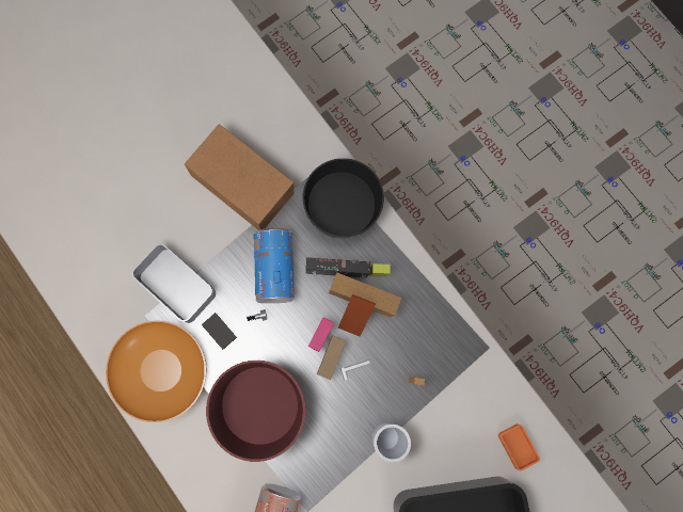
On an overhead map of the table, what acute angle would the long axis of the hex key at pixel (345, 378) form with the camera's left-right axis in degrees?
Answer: 18
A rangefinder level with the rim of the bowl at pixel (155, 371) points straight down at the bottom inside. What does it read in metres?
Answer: 0.041
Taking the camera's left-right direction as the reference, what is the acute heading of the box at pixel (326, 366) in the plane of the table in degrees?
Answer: 68
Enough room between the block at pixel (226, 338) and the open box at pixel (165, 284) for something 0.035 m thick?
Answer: no
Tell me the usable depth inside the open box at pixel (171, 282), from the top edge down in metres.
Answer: 0.051
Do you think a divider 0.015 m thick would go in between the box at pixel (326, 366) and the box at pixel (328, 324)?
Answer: no
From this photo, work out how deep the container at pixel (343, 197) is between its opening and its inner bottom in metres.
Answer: 0.052
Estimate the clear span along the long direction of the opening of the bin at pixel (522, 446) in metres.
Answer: 0.061
